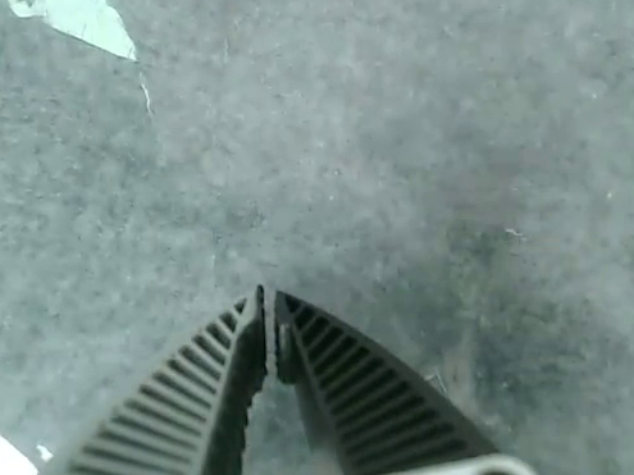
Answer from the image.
Query: How far back from the lens is point <327, 51>? No need to be exact.
Result: around 17 cm
Query: How far back from the lens is point <538, 433>? No need to be exact.
Result: around 16 cm
Query: How far back from the lens is point <624, 356>? No need to be exact.
Result: around 17 cm
Query: How far back from the lens is point <575, 329>? No need to be exact.
Result: around 17 cm
Query: How far back from the lens is point <619, 261>? No need to be exact.
Result: around 17 cm
Query: How far back from the lens is point <220, 237>? No need to be exact.
Result: around 16 cm
